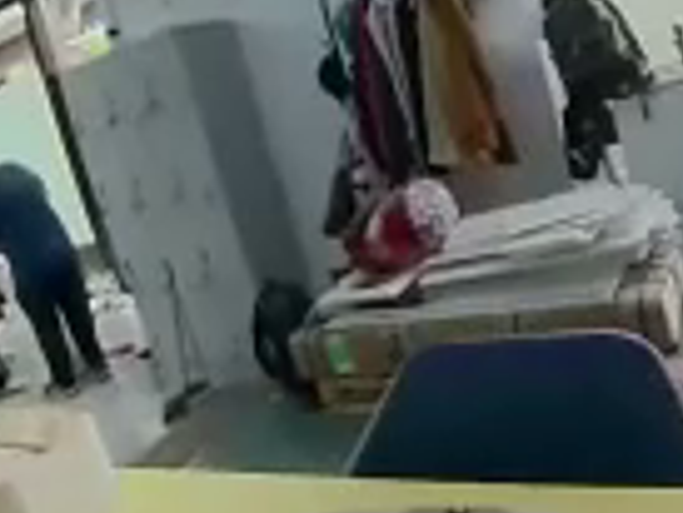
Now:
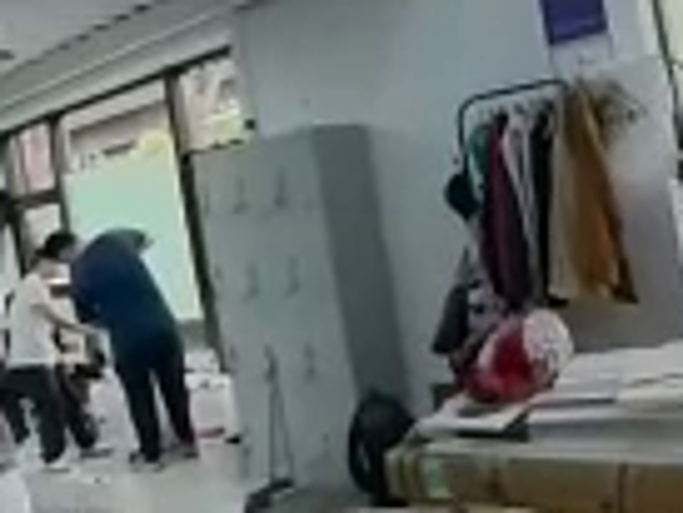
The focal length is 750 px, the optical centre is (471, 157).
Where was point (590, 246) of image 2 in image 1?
[465, 112]
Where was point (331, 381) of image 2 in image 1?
[228, 279]
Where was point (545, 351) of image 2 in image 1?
[431, 217]
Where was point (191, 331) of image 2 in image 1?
[87, 255]
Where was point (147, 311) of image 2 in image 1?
[39, 242]
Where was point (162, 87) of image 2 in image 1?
[19, 10]
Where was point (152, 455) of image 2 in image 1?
[66, 383]
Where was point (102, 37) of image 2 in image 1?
out of view
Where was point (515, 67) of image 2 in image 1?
out of view
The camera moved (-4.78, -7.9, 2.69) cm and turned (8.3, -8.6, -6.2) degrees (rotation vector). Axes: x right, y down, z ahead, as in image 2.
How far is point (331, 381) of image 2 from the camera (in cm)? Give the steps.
Match in image 1: (228, 279)
Lens distortion: too large to triangulate
Depth ≈ 348.2 cm
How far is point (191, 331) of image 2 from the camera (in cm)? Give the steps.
Match in image 1: (87, 255)
Lens distortion: too large to triangulate
Depth ≈ 493.5 cm
